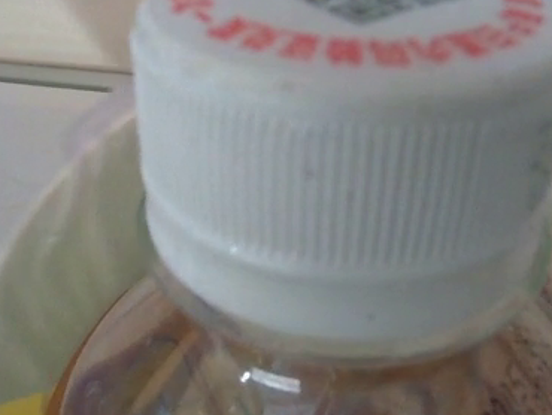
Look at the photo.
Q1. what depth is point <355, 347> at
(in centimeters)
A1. 6.7cm

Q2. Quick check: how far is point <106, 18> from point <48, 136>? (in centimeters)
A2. 14.8cm

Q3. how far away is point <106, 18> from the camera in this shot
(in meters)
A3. 0.612m

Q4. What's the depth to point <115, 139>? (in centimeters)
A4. 25.7cm

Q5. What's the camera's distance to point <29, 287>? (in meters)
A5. 0.248m

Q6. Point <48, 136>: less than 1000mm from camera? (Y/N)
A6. Y

